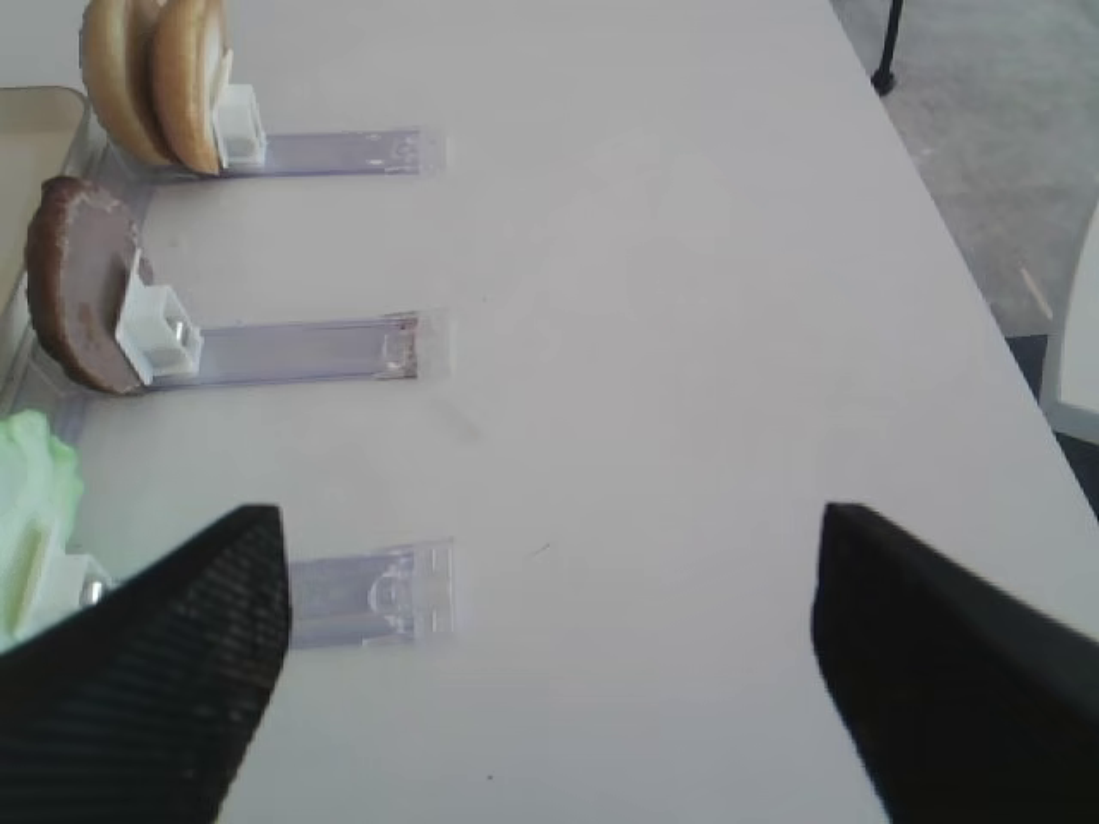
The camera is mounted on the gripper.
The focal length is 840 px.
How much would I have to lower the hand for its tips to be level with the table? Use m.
0.203m

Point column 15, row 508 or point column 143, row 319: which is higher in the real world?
point column 15, row 508

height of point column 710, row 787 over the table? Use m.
0.000m

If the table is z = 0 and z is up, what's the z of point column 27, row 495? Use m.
0.070m

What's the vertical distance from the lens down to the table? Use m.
0.316m

